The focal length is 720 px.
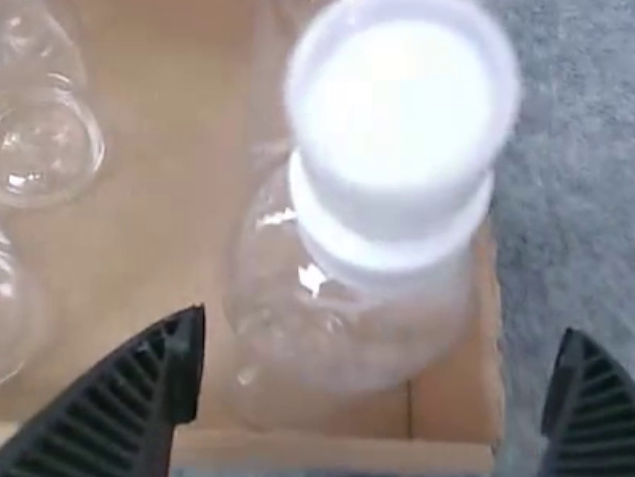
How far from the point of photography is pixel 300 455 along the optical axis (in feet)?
0.445

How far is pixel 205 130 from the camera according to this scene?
208mm

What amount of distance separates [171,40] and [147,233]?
0.063 meters

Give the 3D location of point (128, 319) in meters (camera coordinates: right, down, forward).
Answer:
(-0.049, 0.021, 0.187)

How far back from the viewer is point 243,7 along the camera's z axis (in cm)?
22.6

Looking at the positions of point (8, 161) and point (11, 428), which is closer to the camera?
point (11, 428)

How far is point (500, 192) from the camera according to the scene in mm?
222

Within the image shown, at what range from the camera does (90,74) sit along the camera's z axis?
0.683ft

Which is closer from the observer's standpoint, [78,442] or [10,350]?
[78,442]

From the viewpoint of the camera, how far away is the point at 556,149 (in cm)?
23.1

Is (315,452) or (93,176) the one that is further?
(93,176)

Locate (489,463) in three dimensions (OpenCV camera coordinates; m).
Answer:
(0.032, 0.043, 0.140)

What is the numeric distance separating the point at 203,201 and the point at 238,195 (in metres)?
0.010

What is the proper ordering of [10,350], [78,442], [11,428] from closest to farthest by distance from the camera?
[78,442] → [11,428] → [10,350]

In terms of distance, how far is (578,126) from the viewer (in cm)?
23.5

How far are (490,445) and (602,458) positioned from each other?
49 mm

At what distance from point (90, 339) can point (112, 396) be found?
8.8 centimetres

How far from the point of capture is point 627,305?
216 mm

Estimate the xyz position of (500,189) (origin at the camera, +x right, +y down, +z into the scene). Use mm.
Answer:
(56, -15, 223)

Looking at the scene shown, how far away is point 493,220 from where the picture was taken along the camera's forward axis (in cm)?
21.8

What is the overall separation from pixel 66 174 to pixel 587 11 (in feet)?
0.604

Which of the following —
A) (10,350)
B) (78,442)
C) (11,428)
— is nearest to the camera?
(78,442)

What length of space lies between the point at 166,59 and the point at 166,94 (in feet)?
0.040
